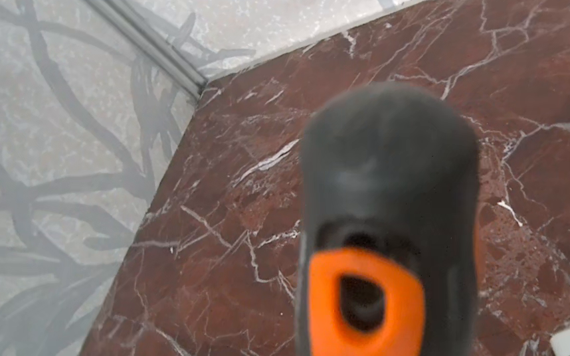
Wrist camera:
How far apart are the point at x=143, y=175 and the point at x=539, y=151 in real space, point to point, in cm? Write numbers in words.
Sixty-one centimetres.
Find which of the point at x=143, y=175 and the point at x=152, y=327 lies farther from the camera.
The point at x=143, y=175.
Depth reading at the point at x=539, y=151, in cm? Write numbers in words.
Thirty-two centimetres.
